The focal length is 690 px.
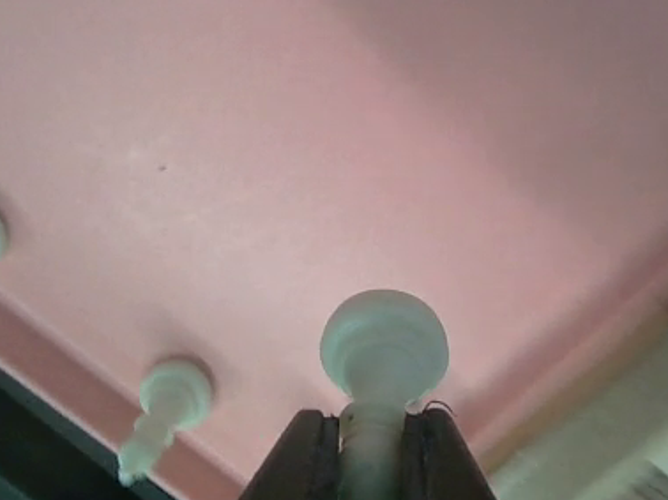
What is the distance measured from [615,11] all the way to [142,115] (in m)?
0.11

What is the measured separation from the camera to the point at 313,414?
3.53 inches

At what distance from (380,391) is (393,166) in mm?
81

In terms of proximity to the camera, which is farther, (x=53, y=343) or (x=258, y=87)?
(x=53, y=343)

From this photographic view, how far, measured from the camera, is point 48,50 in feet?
0.55

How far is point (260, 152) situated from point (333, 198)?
21 millimetres

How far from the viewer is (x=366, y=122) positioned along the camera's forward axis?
0.16 m

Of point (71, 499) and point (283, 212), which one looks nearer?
point (283, 212)

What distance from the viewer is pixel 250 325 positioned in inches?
7.38

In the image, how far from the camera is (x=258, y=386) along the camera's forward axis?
0.19 m

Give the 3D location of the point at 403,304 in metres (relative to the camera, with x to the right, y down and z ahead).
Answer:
(0.010, 0.008, 0.102)

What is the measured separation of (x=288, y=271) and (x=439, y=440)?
0.337ft

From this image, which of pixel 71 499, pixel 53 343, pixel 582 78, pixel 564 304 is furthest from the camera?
pixel 71 499

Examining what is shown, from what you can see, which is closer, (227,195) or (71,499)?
(227,195)

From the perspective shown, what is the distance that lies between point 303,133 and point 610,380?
9.2 cm

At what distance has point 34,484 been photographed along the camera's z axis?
226mm

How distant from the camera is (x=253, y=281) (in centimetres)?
18.3

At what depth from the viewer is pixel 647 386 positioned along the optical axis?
15.5 cm

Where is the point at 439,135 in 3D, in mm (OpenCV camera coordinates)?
(25, -27, 162)

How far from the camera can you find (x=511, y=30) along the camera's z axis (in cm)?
15.1

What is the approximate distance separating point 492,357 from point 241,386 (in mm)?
69

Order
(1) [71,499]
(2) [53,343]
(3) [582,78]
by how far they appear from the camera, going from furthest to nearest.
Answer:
(1) [71,499] > (2) [53,343] > (3) [582,78]

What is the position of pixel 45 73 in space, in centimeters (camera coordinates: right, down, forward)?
(-7.0, -4.3, 16.9)
